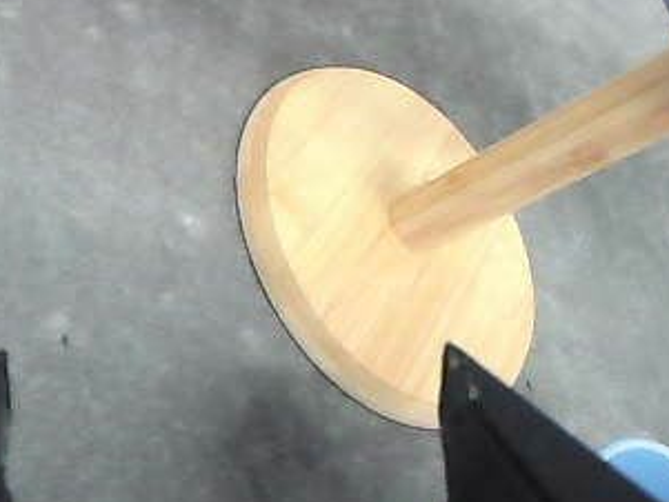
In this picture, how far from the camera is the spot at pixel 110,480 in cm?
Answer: ~29.6 cm
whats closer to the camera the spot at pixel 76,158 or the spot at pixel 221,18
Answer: the spot at pixel 76,158
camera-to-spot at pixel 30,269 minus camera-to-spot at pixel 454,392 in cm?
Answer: ~17.6 cm
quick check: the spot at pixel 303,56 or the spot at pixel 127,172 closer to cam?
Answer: the spot at pixel 127,172
